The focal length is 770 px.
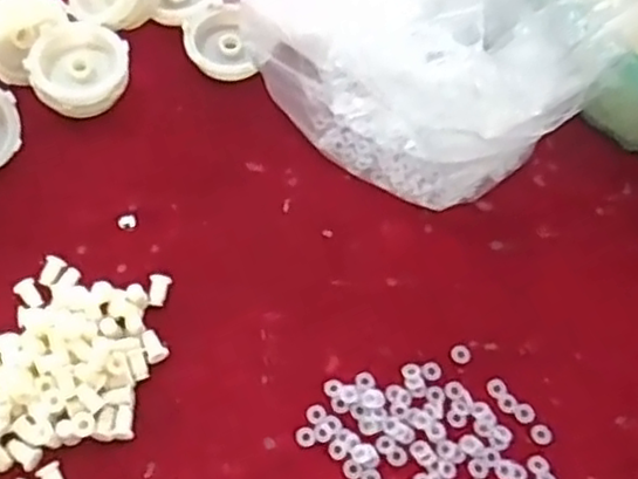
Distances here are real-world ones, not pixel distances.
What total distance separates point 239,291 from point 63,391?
107 millimetres

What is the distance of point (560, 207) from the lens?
0.474m

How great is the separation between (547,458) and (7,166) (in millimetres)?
337

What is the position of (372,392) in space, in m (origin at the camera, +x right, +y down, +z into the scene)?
(0.027, 0.079, 0.409)

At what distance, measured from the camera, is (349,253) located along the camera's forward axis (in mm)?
449

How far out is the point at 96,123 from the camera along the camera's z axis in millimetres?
465

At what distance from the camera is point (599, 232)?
467mm

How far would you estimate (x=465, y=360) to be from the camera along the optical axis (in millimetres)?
425

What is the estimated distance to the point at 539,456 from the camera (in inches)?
15.96

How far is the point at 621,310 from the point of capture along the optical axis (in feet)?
1.463

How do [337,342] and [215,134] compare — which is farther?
[215,134]

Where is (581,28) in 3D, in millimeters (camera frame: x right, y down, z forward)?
(120, -97, 361)

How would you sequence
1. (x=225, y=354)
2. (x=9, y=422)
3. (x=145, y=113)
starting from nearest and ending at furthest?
(x=9, y=422) < (x=225, y=354) < (x=145, y=113)

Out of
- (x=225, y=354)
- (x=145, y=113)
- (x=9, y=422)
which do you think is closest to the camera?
(x=9, y=422)

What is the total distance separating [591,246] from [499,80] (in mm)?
122

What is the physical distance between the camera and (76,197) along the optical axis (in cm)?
44.5

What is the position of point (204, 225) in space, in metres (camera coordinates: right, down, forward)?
(-0.067, -0.008, 0.447)

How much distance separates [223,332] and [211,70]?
0.171 meters

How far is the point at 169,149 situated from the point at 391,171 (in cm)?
13.6

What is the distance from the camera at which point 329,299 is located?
17.11 inches

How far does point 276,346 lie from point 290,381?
20 millimetres

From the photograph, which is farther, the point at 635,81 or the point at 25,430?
the point at 635,81

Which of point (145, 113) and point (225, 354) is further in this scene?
point (145, 113)
